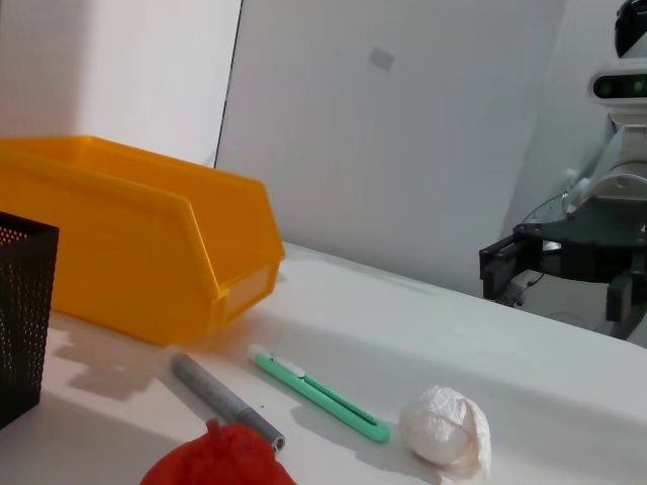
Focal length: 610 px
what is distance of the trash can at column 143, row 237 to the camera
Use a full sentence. The distance from the camera to the trash can at column 143, row 237 is 0.436 m.
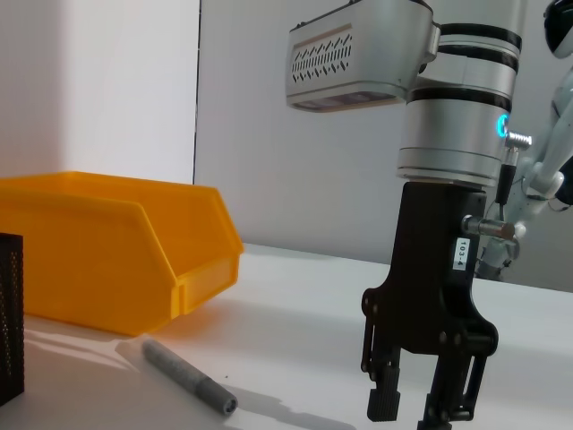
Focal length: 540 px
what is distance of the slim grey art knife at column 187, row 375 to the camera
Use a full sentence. The distance from the camera to the slim grey art knife at column 187, row 375 is 0.390 m.
